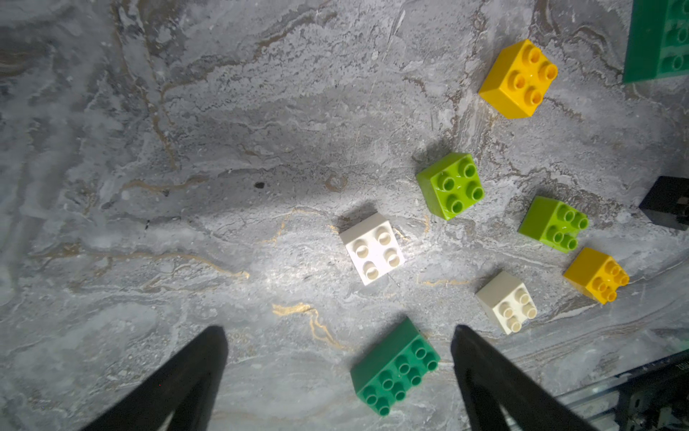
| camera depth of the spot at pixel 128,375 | 0.163 m |
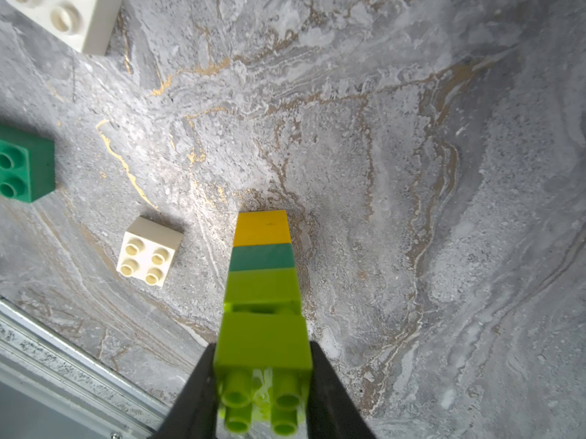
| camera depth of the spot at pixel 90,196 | 0.146 m |
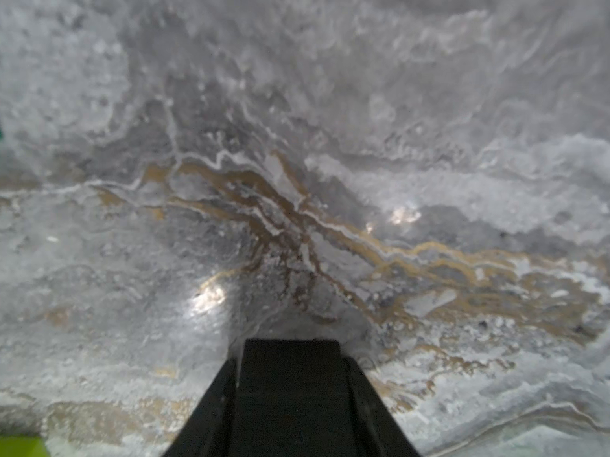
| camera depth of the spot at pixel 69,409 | 0.100 m |
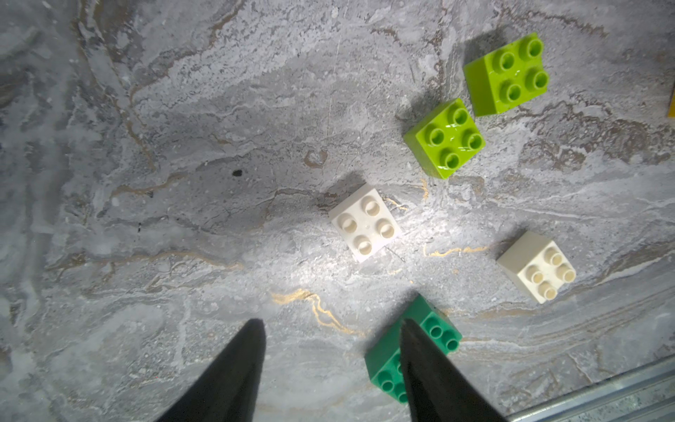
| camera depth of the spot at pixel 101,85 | 0.133 m |
